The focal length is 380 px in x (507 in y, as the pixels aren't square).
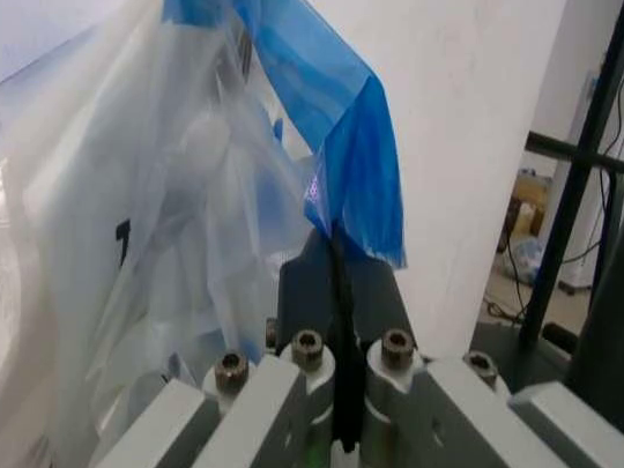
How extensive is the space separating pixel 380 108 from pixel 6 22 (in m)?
0.202

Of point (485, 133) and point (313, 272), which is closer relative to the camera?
point (313, 272)

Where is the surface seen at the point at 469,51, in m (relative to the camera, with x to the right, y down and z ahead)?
(0.177, -0.154, 0.434)

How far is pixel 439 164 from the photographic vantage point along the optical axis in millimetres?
454

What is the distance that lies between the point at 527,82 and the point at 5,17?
57.2 cm

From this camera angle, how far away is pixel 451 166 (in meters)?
0.471

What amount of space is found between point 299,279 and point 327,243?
2.1 centimetres

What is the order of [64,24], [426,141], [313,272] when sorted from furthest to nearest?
[426,141]
[64,24]
[313,272]

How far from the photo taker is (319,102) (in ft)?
0.453

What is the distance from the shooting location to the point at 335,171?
0.135m

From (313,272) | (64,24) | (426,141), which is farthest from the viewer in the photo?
(426,141)

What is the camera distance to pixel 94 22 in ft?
0.707

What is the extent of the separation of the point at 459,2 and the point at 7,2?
38.9cm

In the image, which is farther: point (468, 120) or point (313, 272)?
point (468, 120)

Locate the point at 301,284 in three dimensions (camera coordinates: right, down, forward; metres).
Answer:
(-0.003, 0.012, 0.115)

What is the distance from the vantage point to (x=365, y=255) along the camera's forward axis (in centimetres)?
12.9

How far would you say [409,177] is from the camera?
427 millimetres

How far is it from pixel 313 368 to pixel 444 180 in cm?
41.7

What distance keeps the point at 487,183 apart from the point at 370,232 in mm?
458

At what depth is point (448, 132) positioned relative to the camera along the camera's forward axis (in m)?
0.449

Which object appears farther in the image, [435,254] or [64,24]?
[435,254]

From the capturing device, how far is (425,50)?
39.1cm

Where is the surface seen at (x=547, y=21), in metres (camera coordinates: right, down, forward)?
(0.313, -0.212, 0.517)
